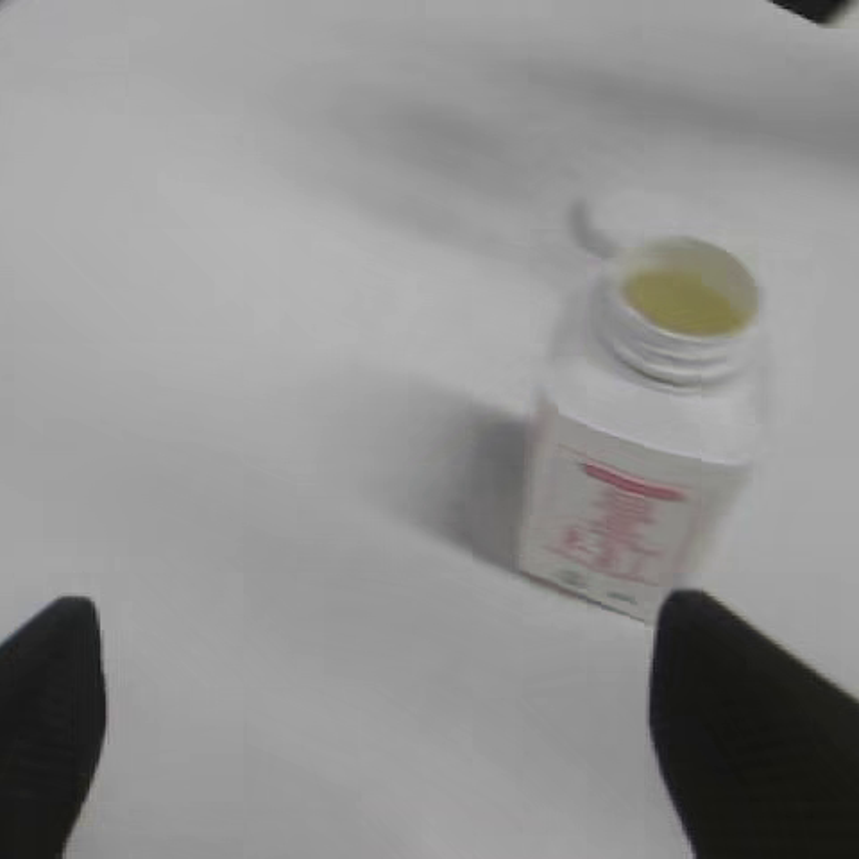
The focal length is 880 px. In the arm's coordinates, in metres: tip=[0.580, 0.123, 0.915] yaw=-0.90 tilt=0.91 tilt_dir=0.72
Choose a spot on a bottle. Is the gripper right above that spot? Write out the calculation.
Bottle: at (646, 428)
Where the gripper would land: (400, 806)
Offset right in the picture ≈ 0.065 m
Offset up in the picture ≈ 0.079 m
Picture right, in the arm's axes = (cos(yaw), sin(yaw)) = (cos(-0.90), sin(-0.90)) = (0.622, -0.783)
Picture up, in the arm's axes = (-sin(yaw), cos(yaw)) = (0.783, 0.622)
Move = offset right × picture right + offset up × picture up = 0.065 × (0.622, -0.783) + 0.079 × (0.783, 0.622) = (0.102, -0.002) m
Goal = tip + move = (0.580, 0.123) + (0.102, -0.002) = (0.682, 0.121) m
Distance to move = √(0.102² + (-0.002)²) = 0.102 m
Lined up (within 0.02 m)? 0.102 ≥ 0.02, so no
